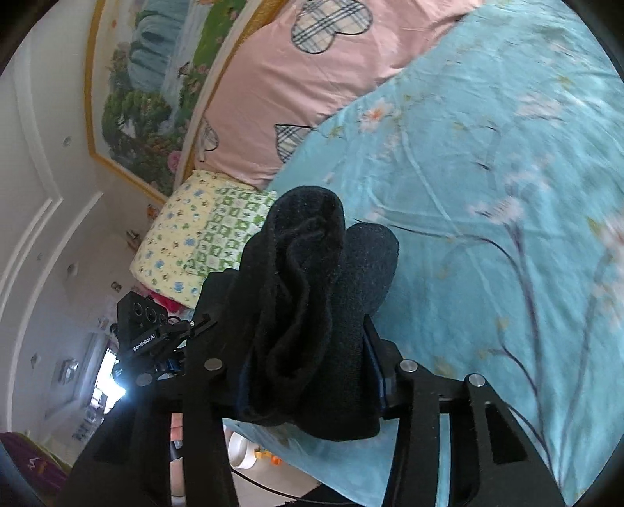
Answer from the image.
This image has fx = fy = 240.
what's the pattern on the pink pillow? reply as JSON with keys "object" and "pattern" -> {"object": "pink pillow", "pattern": "plaid heart shapes"}
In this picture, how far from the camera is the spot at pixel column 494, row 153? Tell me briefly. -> It's 13.6 cm away.
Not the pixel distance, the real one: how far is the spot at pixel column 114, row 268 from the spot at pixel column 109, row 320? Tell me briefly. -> Best guess: 68.4 cm.
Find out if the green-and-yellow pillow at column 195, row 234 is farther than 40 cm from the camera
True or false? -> true
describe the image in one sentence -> A black gripper holds a folded dark cloth item over a bed with a light blue floral sheet, with pillows and a framed landscape picture behind it.
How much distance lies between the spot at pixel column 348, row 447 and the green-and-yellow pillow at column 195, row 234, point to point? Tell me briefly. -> I get 82.4 cm.
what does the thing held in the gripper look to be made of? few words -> soft dark fabric
